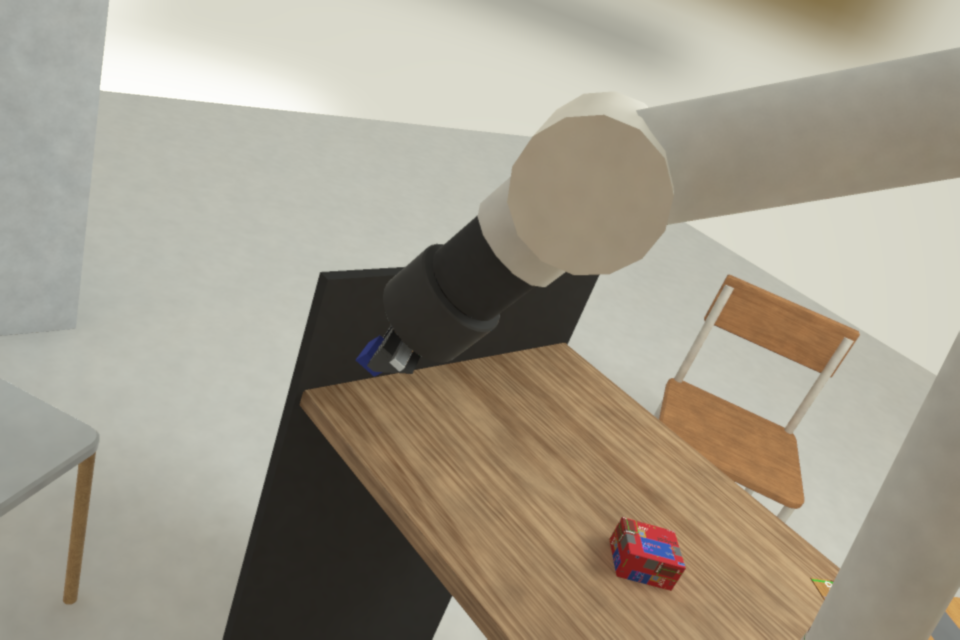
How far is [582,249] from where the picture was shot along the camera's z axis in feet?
1.45

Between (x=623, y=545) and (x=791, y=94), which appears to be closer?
(x=791, y=94)

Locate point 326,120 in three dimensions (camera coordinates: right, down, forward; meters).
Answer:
(-1.051, -1.366, 5.191)

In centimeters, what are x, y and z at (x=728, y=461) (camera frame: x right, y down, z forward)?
(70.3, 40.1, 214.6)

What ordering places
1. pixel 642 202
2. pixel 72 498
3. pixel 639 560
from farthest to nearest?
pixel 72 498
pixel 639 560
pixel 642 202

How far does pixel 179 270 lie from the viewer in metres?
2.93

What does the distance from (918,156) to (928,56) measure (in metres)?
0.06

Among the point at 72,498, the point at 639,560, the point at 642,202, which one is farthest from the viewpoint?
the point at 72,498

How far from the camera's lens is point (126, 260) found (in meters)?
2.86

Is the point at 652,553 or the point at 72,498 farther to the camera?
the point at 72,498

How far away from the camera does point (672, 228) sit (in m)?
5.76

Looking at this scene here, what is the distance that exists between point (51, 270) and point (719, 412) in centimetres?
208.3

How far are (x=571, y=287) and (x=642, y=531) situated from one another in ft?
1.67

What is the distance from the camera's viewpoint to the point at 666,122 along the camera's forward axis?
1.428 ft

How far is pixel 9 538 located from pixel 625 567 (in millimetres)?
1484

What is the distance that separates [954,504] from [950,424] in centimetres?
5.4

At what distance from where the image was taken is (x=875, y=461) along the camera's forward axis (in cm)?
351.4

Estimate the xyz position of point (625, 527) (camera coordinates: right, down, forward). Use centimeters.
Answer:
(18.5, 26.3, 96.2)

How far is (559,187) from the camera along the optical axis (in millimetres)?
430

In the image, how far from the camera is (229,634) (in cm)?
128.4

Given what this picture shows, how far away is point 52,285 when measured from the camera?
90.17 inches

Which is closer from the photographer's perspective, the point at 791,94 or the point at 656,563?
the point at 791,94

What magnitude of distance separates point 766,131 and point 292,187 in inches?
149.67
